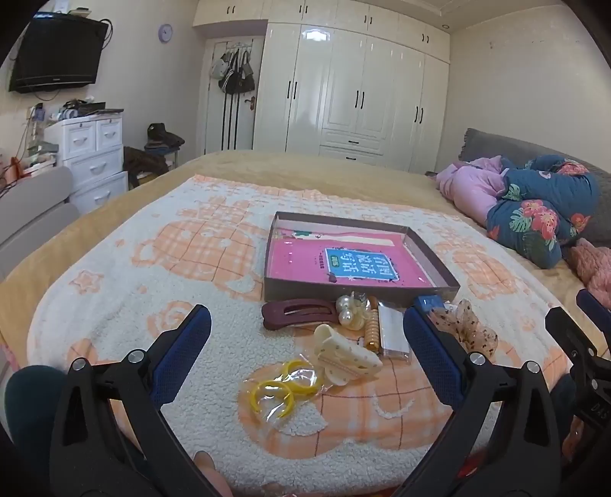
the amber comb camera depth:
0.254 m.
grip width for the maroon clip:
0.030 m.
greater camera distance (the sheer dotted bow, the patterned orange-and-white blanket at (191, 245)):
The patterned orange-and-white blanket.
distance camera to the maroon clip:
0.259 m.
